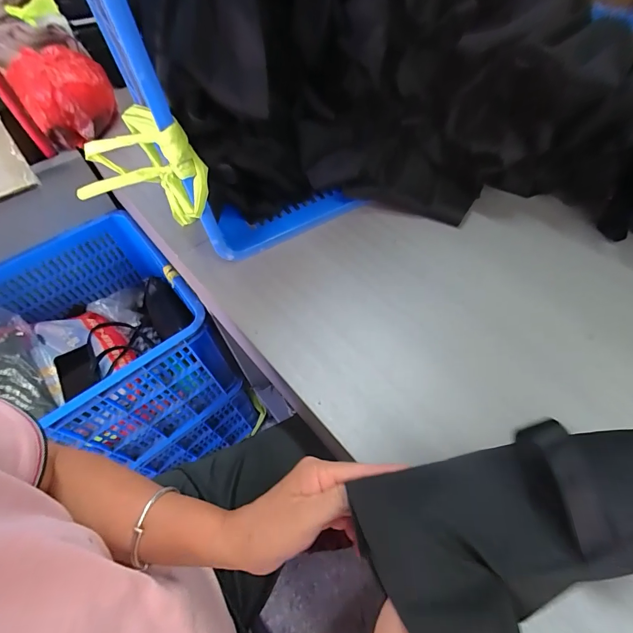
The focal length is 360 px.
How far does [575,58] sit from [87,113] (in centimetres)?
83.9

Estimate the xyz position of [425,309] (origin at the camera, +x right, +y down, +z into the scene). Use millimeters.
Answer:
(150, -10, 487)

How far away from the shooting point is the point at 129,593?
0.859 ft

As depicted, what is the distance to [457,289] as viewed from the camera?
1.612 feet

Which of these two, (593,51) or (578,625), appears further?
(593,51)

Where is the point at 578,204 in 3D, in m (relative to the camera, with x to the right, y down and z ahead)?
(0.451, -0.192, 0.593)

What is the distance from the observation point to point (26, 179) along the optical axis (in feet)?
2.250

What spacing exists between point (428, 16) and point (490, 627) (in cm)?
64.6

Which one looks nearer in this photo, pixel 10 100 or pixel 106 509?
pixel 106 509

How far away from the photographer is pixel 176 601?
0.992 ft

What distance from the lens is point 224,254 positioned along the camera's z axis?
52.6 centimetres

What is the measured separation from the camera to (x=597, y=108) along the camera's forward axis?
430 millimetres

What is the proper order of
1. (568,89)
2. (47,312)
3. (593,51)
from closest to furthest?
(593,51), (568,89), (47,312)

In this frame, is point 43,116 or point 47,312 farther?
point 47,312

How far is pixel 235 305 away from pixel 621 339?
1.689 feet

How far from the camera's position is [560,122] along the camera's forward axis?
463mm

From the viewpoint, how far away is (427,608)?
20.6 cm

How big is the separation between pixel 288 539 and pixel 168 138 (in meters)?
0.390

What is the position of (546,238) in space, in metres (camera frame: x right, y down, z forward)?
(0.344, -0.117, 0.520)

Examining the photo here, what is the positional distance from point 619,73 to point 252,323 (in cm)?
54.6

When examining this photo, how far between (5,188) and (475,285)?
0.814 meters

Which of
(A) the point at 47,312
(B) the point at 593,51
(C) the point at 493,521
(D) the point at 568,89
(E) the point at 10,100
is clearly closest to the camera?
(C) the point at 493,521

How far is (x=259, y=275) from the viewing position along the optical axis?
53.9cm
